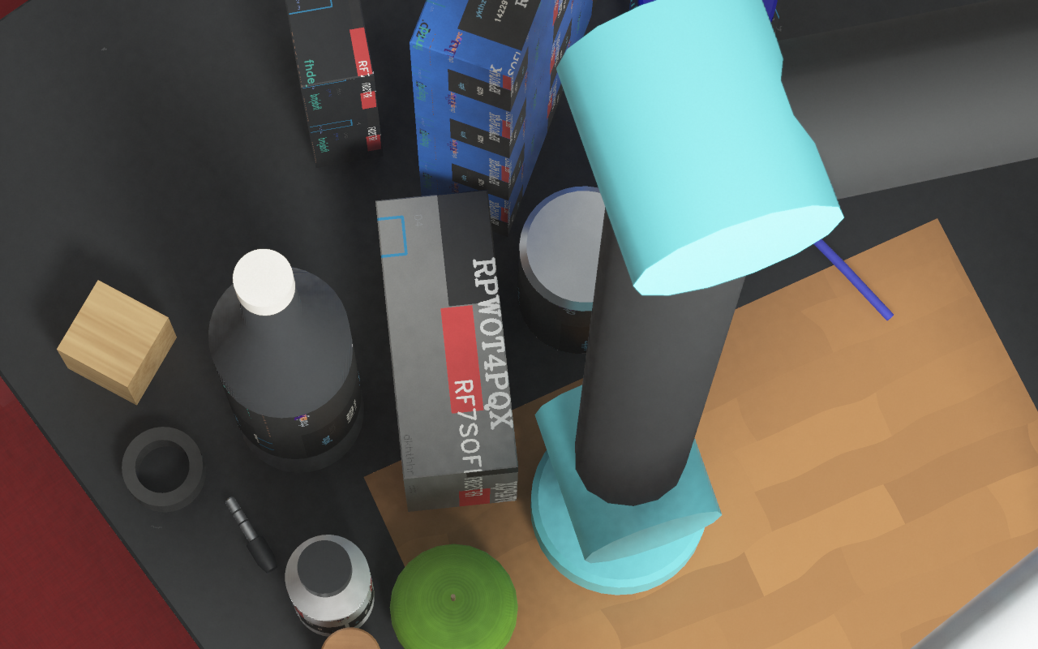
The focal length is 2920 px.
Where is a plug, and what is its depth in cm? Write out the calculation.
Pixel: (255, 542)
Opposite edges: (228, 498), (272, 570)
Size in the image = sqrt((272 - 228)^2 + (570 - 498)^2) = 84 px
True size: about 5.1 cm
Distance from the camera = focal length * true size / size in the image = 2920 * 5.1 / 84 = 177.3 cm
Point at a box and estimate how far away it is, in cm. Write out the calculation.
Pixel: (336, 79)
Opposite edges: (300, 84), (372, 71)
Size in the image = sqrt((372 - 300)^2 + (84 - 71)^2) = 73 px
True size: about 4.1 cm
Distance from the camera = focal length * true size / size in the image = 2920 * 4.1 / 73 = 164.0 cm
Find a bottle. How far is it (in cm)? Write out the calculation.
Pixel: (287, 363)
Opposite edges: (219, 376), (352, 343)
Size in the image = sqrt((352 - 219)^2 + (376 - 343)^2) = 137 px
True size: about 7.3 cm
Distance from the camera = focal length * true size / size in the image = 2920 * 7.3 / 137 = 155.6 cm
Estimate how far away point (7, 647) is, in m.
2.52
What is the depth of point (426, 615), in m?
1.65
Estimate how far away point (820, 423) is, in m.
1.75
